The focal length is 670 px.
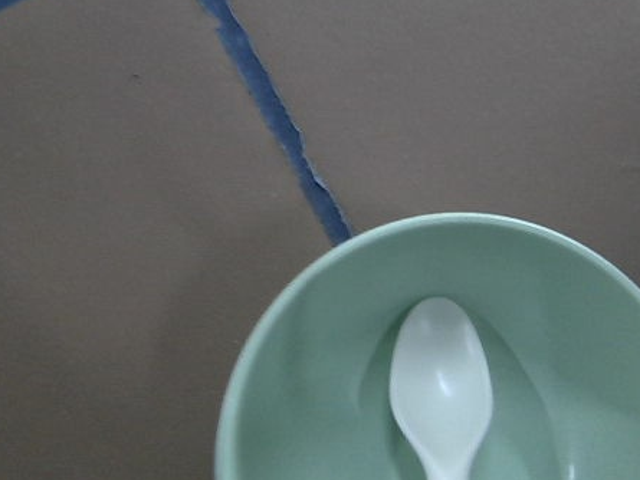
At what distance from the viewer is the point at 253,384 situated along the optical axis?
185mm

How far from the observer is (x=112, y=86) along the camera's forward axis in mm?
243

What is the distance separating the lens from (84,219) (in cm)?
24.1

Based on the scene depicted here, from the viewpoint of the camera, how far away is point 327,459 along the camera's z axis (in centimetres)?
21.9

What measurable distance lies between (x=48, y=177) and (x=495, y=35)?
170 millimetres

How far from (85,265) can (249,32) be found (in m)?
0.102

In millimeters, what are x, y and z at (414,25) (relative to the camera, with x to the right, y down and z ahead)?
(35, -80, 244)

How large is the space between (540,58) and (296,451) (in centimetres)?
16.4

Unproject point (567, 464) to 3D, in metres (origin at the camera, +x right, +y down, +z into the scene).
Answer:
(0.082, 0.074, 0.220)

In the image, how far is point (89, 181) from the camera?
0.792 feet

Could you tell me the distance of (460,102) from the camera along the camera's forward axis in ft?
0.795

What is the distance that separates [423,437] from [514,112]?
120mm

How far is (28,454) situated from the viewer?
23.6cm

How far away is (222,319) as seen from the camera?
238 mm

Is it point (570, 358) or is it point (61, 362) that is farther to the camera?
point (61, 362)

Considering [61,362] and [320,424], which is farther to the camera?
[61,362]

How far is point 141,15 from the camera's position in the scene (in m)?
0.245

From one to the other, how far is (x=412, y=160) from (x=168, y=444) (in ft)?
0.430

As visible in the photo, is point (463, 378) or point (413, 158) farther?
point (413, 158)

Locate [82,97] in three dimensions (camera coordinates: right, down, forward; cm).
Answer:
(-8.5, -5.1, 24.3)

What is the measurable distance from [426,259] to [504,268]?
24 millimetres
